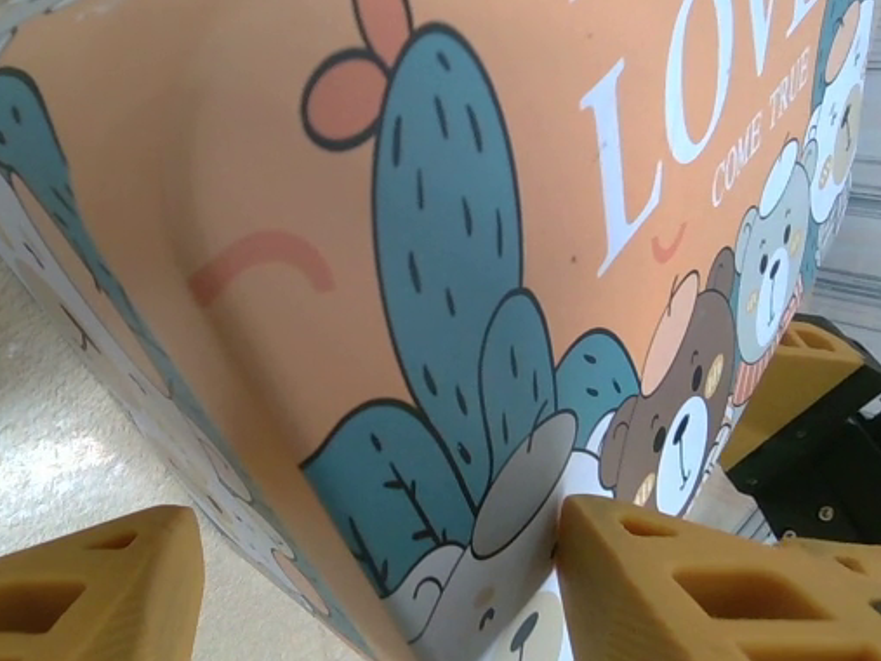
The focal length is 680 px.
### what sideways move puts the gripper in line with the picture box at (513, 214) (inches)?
Right: 0.5 in

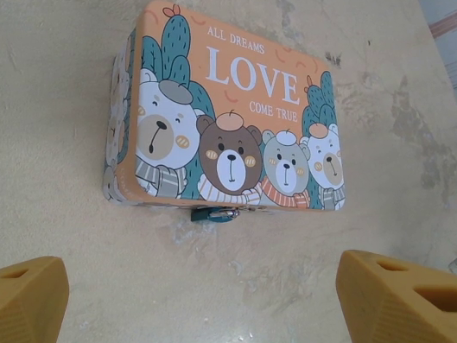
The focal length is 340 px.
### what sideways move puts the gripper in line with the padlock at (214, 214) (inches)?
Right: 0.4 in

